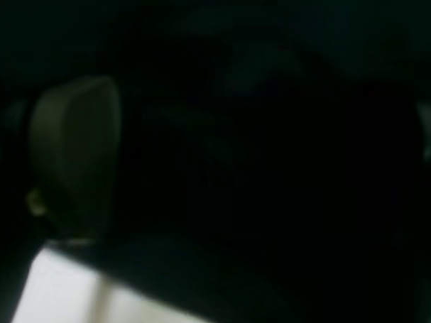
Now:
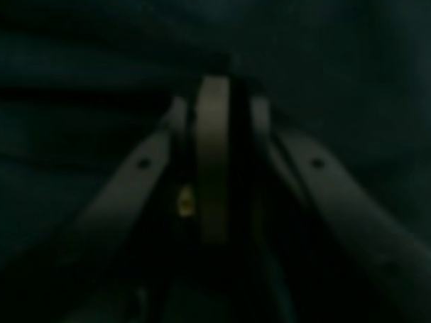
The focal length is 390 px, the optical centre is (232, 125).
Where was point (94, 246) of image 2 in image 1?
on the gripper
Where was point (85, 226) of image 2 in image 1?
on the gripper
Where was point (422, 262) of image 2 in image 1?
on the gripper
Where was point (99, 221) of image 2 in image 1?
on the gripper
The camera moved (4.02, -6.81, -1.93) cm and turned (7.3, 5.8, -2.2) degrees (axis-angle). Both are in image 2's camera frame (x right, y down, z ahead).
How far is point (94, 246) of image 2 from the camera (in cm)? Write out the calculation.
Match in image 1: it moves with the camera, so can't triangulate
Estimated depth ≈ 6.0 cm
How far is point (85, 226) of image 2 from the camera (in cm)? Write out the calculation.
Match in image 1: it moves with the camera, so can't triangulate
Estimated depth ≈ 6.5 cm
